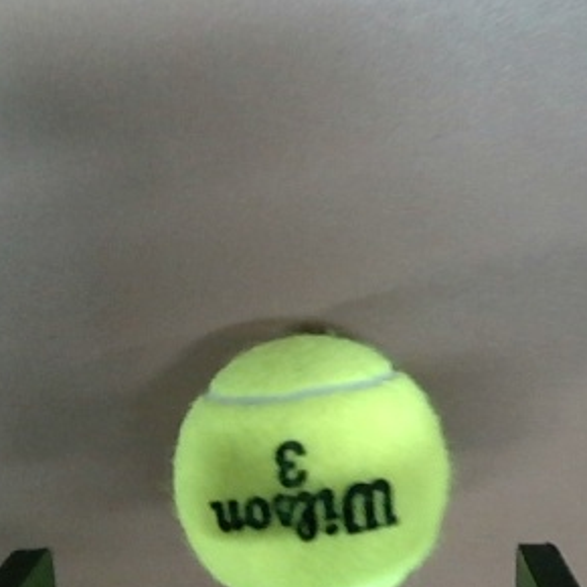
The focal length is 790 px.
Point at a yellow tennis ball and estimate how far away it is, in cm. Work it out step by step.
Pixel: (312, 468)
Opposite edges: (212, 576), (409, 378)
Size in pixels = sqrt((409 - 212)^2 + (576 - 378)^2) = 279 px
Real size ≈ 6.6 cm
Depth = focal length * real size / size in pixels = 790 * 6.6 / 279 = 18.7 cm
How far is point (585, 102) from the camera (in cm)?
20.4
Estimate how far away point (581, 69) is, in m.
0.201
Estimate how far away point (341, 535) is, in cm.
17.1
